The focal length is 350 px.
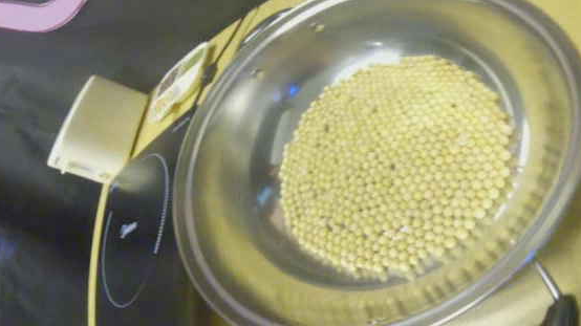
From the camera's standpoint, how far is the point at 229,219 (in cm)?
25.9

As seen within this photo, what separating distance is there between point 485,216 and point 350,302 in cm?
9.5

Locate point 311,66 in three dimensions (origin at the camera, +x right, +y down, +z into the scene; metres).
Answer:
(0.016, -0.099, 0.290)

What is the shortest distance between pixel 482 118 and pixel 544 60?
6.6 cm

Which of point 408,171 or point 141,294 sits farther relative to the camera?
point 141,294

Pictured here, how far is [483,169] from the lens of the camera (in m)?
0.175

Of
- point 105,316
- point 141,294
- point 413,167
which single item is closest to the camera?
point 413,167

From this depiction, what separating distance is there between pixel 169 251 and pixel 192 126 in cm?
12.9

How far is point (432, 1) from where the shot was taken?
20.0cm

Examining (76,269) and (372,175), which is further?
(76,269)

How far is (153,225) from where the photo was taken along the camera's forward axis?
0.329 m

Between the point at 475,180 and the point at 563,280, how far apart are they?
3.25 inches

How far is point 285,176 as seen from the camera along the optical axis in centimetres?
27.9

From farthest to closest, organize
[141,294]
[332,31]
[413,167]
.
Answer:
[141,294] > [332,31] > [413,167]

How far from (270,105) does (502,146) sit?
0.631ft

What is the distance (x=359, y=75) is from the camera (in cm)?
28.3

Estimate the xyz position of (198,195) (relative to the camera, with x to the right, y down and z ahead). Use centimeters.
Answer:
(-7.4, 2.7, 26.4)

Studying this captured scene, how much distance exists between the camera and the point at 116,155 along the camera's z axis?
23.41 inches

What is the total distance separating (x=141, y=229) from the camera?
13.73 inches

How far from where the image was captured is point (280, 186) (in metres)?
0.279

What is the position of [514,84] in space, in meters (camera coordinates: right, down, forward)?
(0.129, -0.065, 0.169)

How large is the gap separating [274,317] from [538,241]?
0.469 ft

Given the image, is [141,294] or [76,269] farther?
[76,269]
